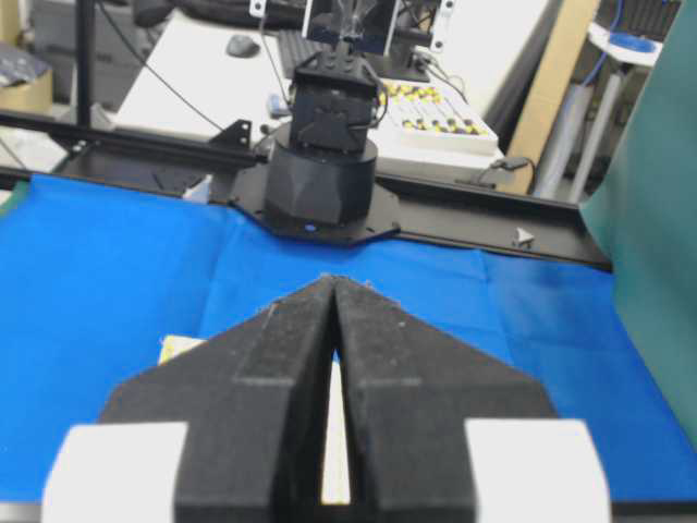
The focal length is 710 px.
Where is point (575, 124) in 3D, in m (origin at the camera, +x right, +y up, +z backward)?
(0.910, 0.578, -2.781)

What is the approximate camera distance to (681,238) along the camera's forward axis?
2.164 ft

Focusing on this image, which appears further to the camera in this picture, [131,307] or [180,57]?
[180,57]

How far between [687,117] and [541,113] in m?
2.149

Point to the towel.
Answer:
(180, 349)

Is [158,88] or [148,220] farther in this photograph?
[158,88]

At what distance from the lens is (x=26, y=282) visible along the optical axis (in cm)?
63.8

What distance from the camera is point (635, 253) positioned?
74.1 cm

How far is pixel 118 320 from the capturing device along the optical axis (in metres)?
0.609

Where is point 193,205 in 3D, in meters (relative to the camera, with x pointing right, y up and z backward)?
(-0.172, 0.076, -0.807)

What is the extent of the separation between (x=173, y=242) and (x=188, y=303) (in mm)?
113

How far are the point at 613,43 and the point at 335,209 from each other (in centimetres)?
206.3

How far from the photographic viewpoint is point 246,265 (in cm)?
72.2

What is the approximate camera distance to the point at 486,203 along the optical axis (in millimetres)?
946

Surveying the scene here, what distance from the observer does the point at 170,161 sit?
91.7 cm

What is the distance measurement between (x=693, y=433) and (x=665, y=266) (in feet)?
0.552

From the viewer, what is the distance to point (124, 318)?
2.011 ft

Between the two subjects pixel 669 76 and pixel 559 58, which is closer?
pixel 669 76
